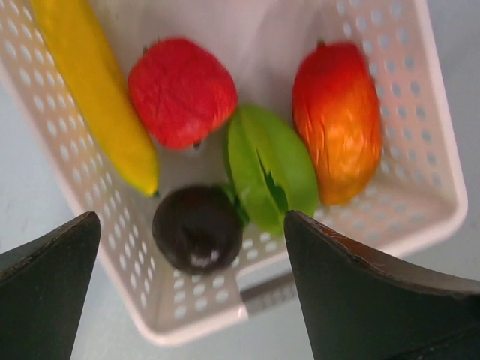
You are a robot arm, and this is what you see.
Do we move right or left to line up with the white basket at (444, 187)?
right
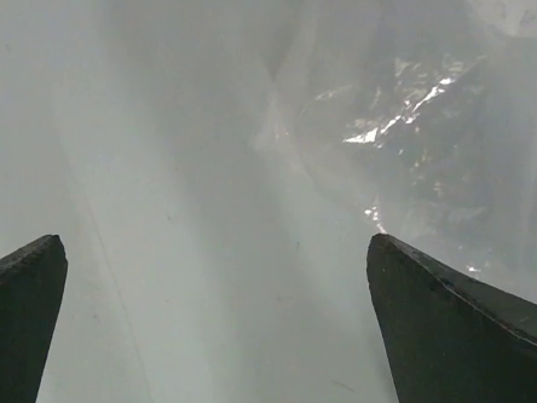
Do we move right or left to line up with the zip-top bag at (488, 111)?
right
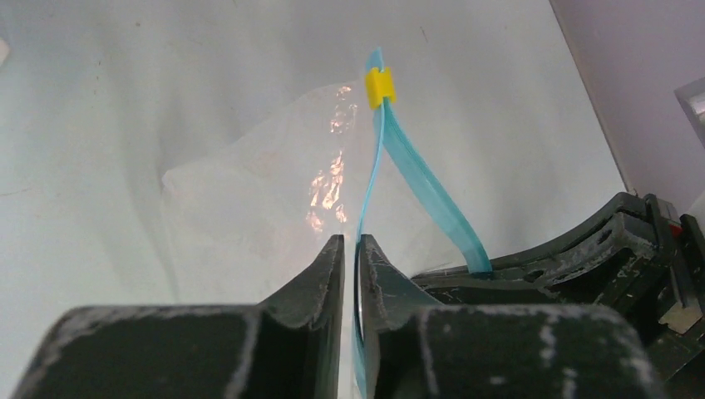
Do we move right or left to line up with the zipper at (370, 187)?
right
